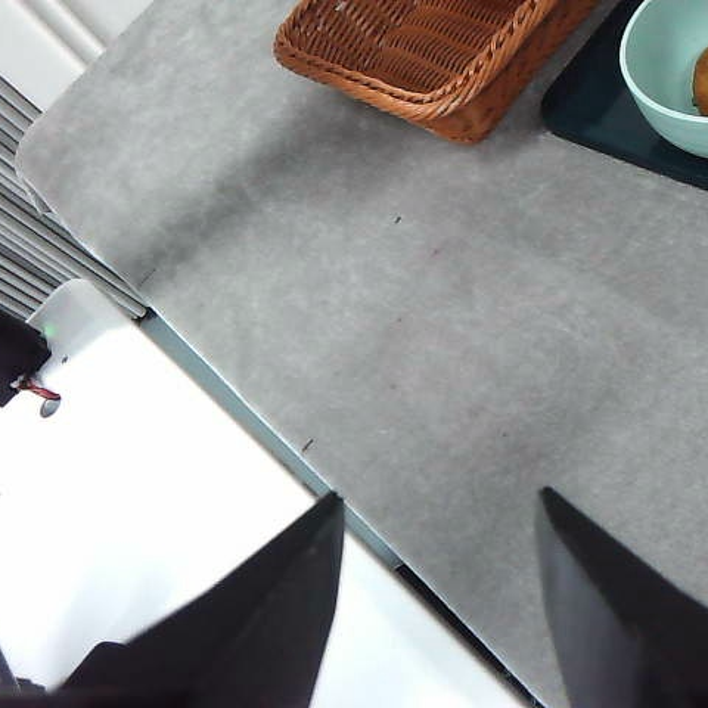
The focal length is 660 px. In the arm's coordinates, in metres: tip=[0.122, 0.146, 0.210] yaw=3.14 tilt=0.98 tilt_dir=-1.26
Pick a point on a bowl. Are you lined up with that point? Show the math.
Bowl: at (661, 112)
Where the gripper would land if lowered vertically: (631, 648)
Offset right in the image ≈ 0.059 m
Offset up in the image ≈ 0.226 m
Image right, in the arm's axes = (cos(yaw), sin(yaw)) = (cos(3.14), sin(3.14)) = (-1.000, 0.002)
Image up, in the arm's axes = (-sin(yaw), cos(yaw)) = (-0.002, -1.000)
Move = offset right × image right + offset up × image up = 0.059 × (-1.000, 0.002) + 0.226 × (-0.002, -1.000) = (-0.059, -0.226) m
New position = tip + move = (0.122, 0.146) + (-0.059, -0.226) = (0.063, -0.080) m
Length of the move = √((-0.059)² + (-0.226)²) = 0.234 m
Lined up (within 0.02 m)? 0.234 ≥ 0.02, so no
